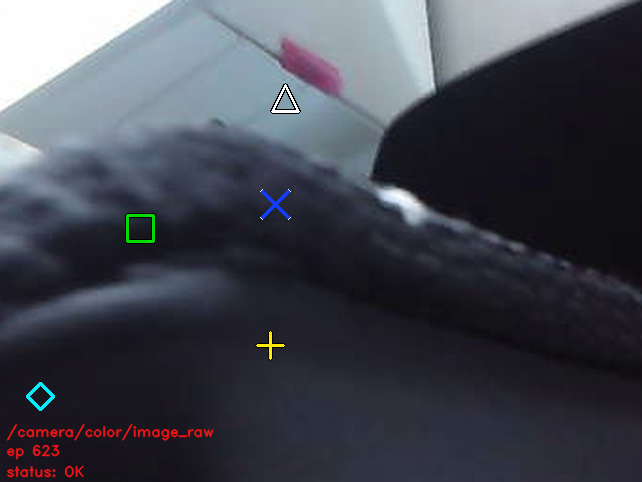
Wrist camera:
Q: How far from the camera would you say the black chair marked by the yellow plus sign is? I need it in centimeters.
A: 7.2 cm
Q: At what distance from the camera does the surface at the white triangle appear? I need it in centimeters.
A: 122.5 cm
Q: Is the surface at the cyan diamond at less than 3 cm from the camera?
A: no
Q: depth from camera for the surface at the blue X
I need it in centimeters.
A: 7.0 cm
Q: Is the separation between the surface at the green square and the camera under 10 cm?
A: yes
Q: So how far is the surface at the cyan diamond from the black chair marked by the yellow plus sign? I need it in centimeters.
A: 1.9 cm
